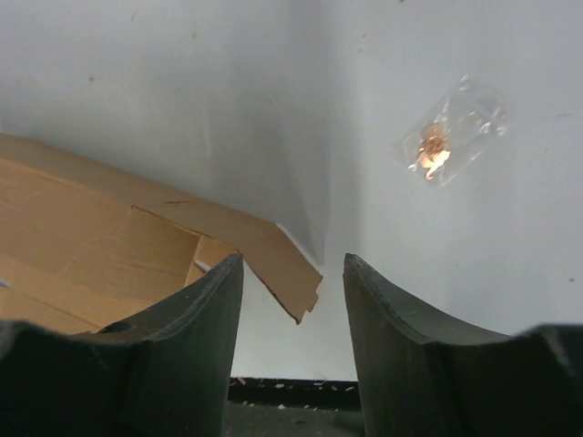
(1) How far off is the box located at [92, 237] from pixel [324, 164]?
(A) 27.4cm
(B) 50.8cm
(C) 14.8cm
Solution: C
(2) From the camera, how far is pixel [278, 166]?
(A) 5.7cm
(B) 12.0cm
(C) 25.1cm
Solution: C
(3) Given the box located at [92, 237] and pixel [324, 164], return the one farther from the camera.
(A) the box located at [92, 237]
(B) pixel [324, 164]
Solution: B
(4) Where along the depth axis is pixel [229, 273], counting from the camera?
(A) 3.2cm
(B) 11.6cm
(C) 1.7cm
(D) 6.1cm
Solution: B
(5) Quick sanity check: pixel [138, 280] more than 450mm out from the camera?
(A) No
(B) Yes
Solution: A
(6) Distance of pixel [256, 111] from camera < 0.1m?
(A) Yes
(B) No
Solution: B
